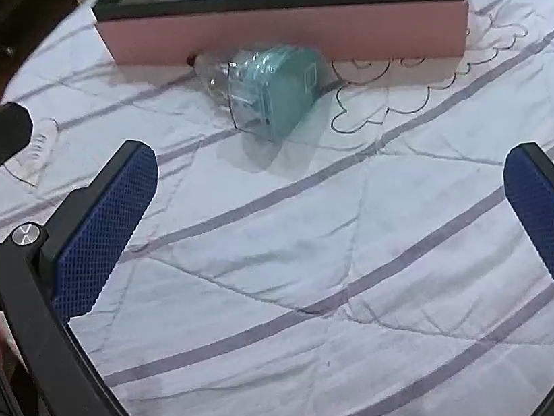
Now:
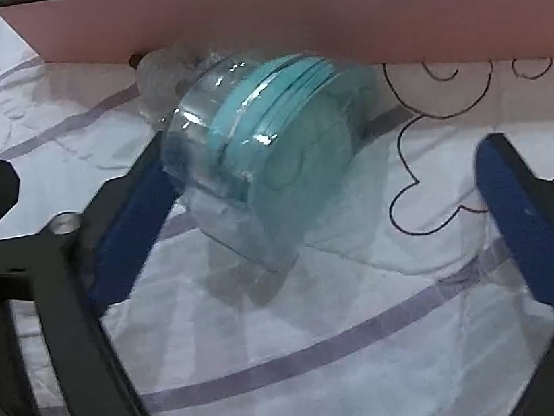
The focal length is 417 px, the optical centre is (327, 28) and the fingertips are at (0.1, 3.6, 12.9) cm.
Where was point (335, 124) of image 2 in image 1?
[304, 78]
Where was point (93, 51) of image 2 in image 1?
[160, 53]
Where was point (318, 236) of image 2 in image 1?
[293, 136]
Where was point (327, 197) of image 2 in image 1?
[298, 120]
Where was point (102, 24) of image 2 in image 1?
[171, 35]
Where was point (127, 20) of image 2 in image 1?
[187, 34]
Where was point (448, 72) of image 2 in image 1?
[366, 64]
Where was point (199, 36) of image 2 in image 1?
[231, 44]
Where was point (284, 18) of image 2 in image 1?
[280, 31]
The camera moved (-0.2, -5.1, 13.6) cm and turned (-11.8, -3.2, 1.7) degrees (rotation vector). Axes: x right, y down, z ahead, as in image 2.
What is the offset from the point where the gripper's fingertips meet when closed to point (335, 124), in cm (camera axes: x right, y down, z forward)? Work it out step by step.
Same point in image 1: (304, 78)
Lens distortion: small
Without the rotation = (304, 78) rotated by (11.8, 3.2, -1.7) degrees = (328, -8)
Parallax in y = -8 - 124 = -132 px
Pixels from centre = -8 - 28 = -36 px
Depth = (focal length * move down - pixels from centre * move ahead) / parallax = (417 * (-5.1) - (-36) * 13.6) / (-132) = (-2126.7 - (-489.6)) / (-132) = -1637.1 / (-132) = 12.4 cm
Right of the camera = (x - centre x) * depth / focal length = (335 - 327) * 12.4 / 417 = 0.2 cm
Down from the camera = (y - centre y) * depth / focal length = (124 - 28) * 12.4 / 417 = 2.9 cm
From the fingertips = (right, down, depth) - fingertips = (0.2, 2.9, 12.4) - (0.1, 3.6, 12.9) = (0.1, -0.7, -0.5) cm
Between the fingers? yes
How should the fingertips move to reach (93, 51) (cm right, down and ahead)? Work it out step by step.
Same point in image 1: (160, 53)
Lens distortion: too large to triangulate
Depth ~ 17.4 cm
Right of the camera ~ -11.0 cm
Down from the camera ~ 1.1 cm
From the fingertips = (right, down, depth) - fingertips = (-11.0, 1.1, 17.4) - (0.1, 3.6, 12.9) = (-11.1, -2.5, 4.5) cm
Between the fingers? no
